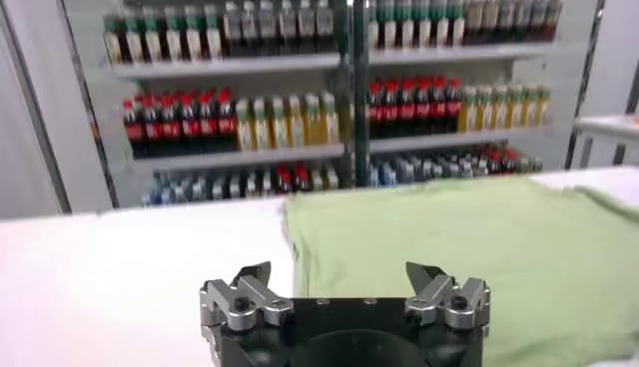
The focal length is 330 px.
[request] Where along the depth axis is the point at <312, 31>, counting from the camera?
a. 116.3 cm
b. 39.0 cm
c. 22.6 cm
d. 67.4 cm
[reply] a.
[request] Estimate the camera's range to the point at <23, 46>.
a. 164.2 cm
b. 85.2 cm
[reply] a.
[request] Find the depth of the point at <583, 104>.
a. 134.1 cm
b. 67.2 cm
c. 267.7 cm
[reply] a.
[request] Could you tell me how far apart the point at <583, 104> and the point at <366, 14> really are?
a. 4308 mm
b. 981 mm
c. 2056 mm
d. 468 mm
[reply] b.
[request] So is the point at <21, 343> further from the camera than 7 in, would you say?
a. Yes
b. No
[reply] a.
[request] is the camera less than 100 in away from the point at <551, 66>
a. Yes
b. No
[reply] a.
